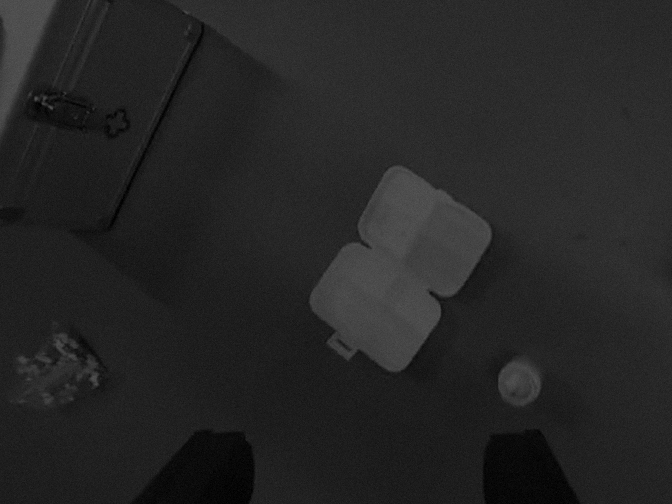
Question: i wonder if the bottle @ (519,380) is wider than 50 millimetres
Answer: Nope.

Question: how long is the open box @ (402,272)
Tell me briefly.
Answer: Around 163 millimetres, longest side.

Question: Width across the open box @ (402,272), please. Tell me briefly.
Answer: 98 millimetres or so.

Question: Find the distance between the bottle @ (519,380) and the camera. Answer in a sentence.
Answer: I'd say 427 millimetres.

